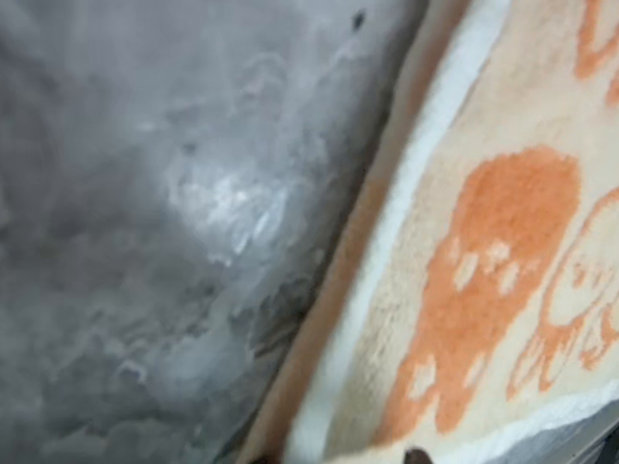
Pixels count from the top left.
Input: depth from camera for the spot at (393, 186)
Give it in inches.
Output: around 3.1 in
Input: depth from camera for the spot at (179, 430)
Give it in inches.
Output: around 3.2 in
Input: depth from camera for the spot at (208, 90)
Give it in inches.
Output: around 2.2 in
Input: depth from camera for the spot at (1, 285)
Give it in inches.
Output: around 2.1 in
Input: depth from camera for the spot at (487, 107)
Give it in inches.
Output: around 3.2 in
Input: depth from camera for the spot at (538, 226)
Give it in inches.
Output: around 4.5 in
